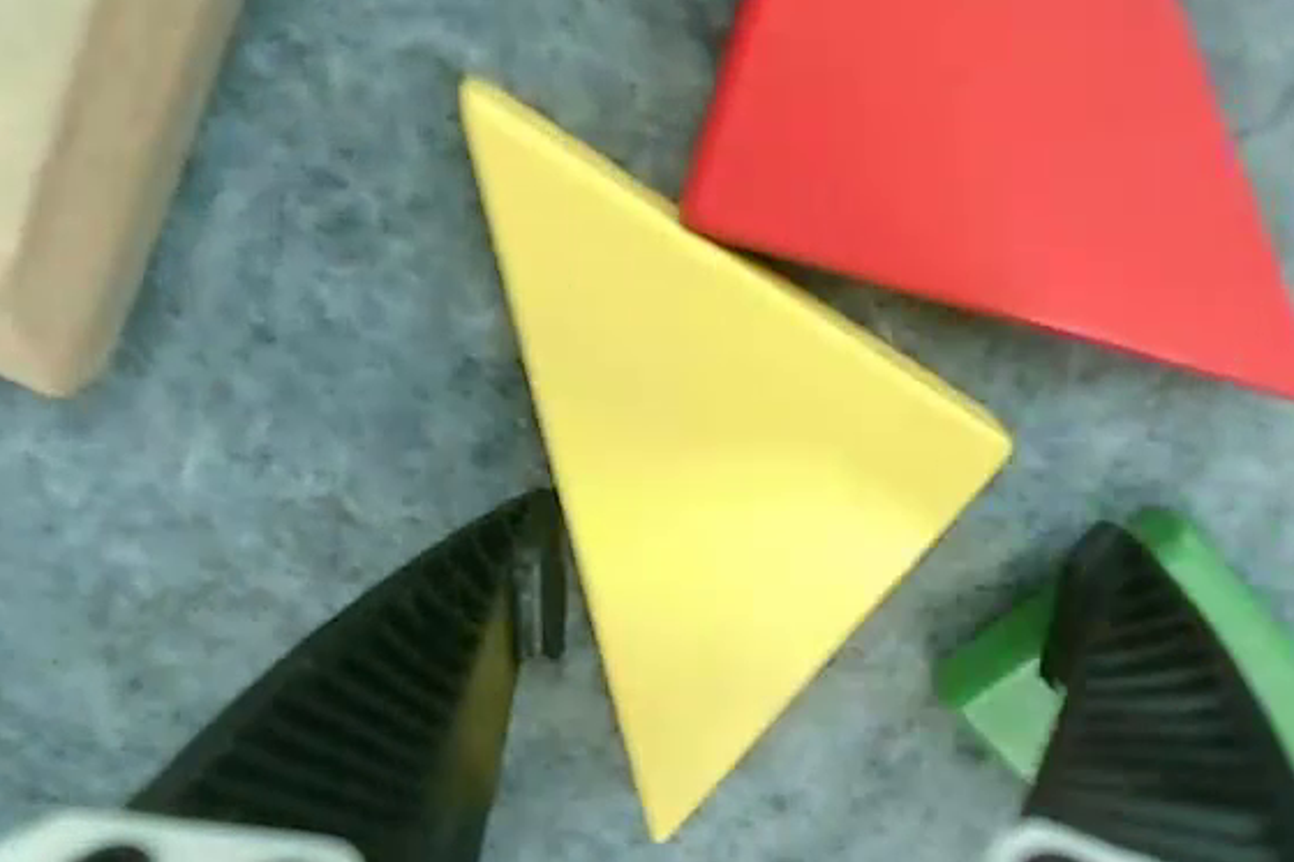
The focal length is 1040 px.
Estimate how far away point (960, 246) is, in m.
0.100
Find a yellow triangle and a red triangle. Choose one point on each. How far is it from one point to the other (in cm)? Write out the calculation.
Yellow triangle: pixel (756, 463), depth ~ 10.8 cm
Red triangle: pixel (967, 116), depth ~ 9.6 cm
Difference in the image plane ~ 3.8 cm
Depth difference = 10.8 - 9.6 = 1.2 cm
Total distance = sqrt(difference in the image plane**2 + depth difference**2) = sqrt(3.8**2 + 1.2**2) = 4.0 cm
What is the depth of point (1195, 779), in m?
0.081
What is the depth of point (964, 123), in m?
0.096
